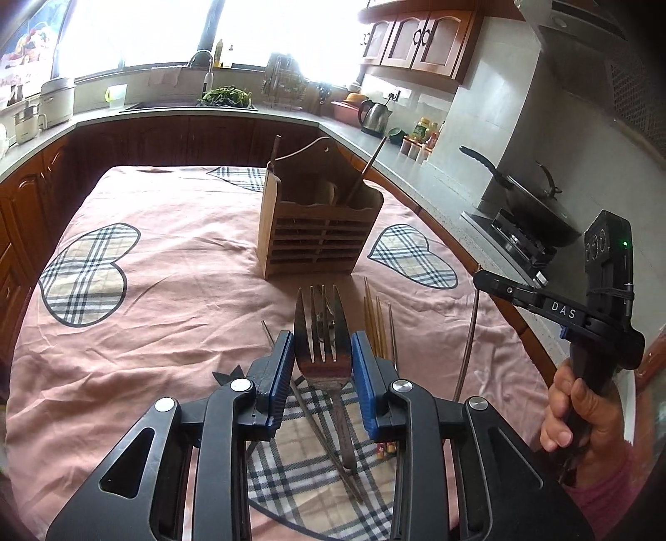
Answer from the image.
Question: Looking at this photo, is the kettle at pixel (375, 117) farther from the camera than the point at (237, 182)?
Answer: yep

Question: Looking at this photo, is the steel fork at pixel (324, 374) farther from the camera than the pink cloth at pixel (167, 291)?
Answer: nope

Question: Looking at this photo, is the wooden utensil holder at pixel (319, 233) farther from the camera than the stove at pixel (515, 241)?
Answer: nope

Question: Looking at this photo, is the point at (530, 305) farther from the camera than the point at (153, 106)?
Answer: nope

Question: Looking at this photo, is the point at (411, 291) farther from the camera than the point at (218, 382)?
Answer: yep

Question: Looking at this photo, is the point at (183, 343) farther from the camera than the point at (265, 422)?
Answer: yep

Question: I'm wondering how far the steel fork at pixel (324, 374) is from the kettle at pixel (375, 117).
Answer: 1629 mm

